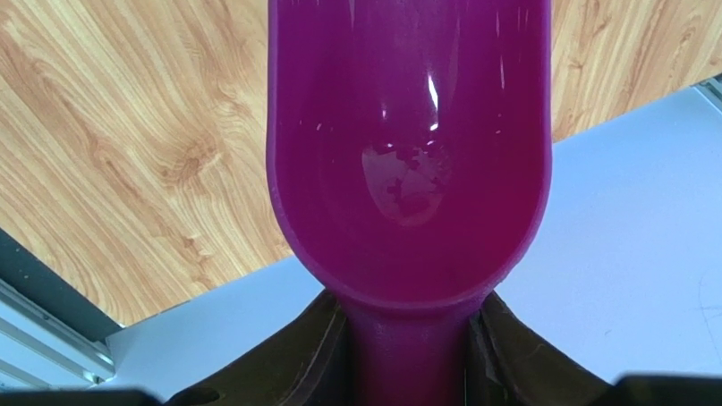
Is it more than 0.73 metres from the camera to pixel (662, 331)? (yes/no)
no
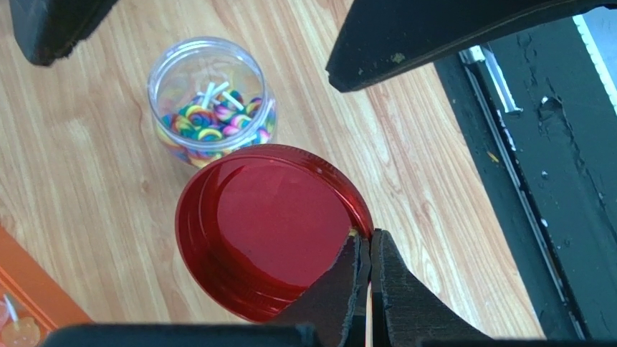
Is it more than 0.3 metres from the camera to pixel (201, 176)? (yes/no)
no
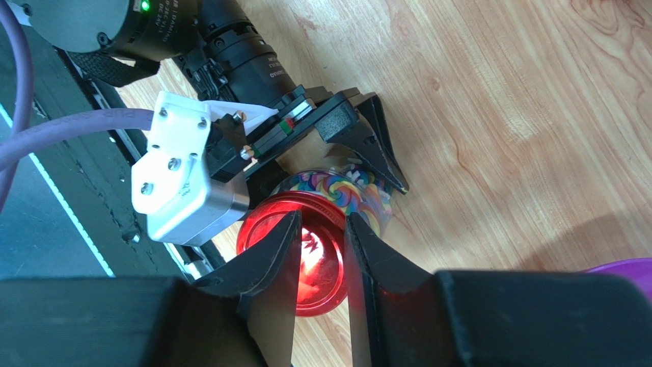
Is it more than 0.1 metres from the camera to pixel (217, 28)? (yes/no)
yes
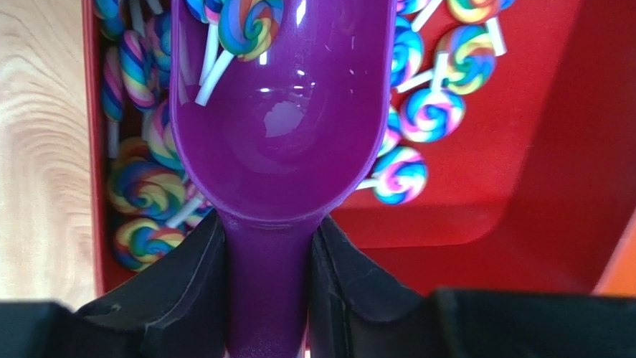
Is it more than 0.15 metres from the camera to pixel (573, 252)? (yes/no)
yes
